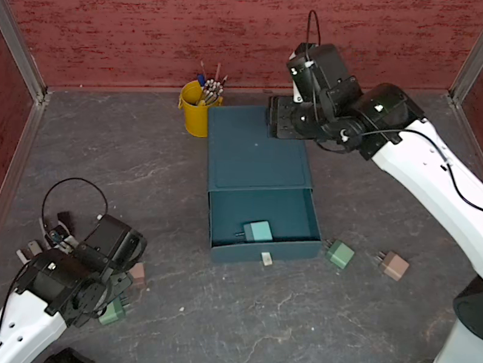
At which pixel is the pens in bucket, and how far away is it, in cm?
(213, 89), 100.4 cm
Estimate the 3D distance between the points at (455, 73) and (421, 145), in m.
0.872
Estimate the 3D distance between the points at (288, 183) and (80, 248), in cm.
36.1
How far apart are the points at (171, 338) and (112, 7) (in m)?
0.745
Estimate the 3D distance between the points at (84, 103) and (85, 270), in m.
0.755
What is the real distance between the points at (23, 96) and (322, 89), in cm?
95.0
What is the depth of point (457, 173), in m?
0.474
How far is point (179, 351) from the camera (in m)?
0.811
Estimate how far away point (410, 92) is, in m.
1.248
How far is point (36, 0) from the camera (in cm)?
105.1
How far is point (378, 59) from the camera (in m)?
1.189
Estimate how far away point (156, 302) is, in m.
0.868
